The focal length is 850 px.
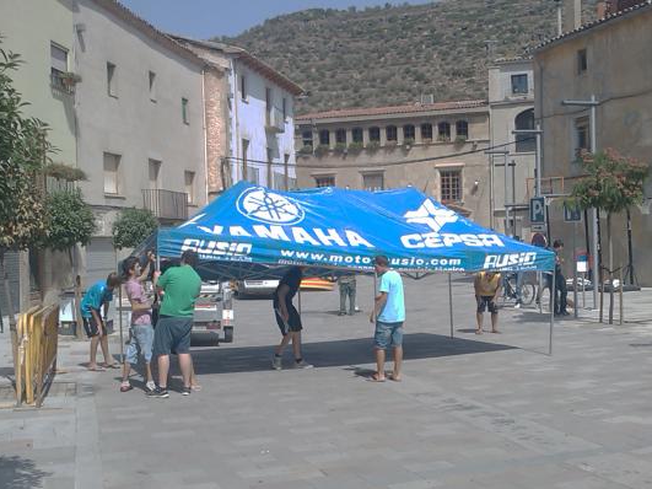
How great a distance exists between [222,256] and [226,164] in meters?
30.4

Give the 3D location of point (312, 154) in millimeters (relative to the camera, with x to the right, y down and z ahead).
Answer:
(-989, -6619, 62594)

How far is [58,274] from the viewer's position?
28145 mm

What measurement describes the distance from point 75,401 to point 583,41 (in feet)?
90.5

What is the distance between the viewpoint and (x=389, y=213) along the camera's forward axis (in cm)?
1374

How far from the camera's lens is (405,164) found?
60308 millimetres

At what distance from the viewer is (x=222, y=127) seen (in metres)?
41.7

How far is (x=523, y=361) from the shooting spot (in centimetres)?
1292

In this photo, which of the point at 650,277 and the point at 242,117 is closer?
the point at 650,277

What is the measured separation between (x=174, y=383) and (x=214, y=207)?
2765mm

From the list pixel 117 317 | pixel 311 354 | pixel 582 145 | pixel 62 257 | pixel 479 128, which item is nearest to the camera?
pixel 311 354

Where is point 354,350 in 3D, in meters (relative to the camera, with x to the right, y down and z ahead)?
(0.49, 1.86, 14.92)

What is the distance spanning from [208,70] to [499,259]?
100 feet

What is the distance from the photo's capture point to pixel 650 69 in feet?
95.6

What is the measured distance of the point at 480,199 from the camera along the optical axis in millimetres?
58523

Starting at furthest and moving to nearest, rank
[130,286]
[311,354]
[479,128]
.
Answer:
[479,128], [311,354], [130,286]

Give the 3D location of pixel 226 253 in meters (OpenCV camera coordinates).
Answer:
(-1.36, 0.13, 11.66)

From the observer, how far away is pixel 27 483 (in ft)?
22.2

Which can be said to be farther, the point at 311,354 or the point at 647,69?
the point at 647,69

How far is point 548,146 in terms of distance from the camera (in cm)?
3576

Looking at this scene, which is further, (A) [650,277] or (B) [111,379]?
(A) [650,277]

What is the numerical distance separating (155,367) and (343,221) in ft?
11.6

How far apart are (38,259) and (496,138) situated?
35520mm
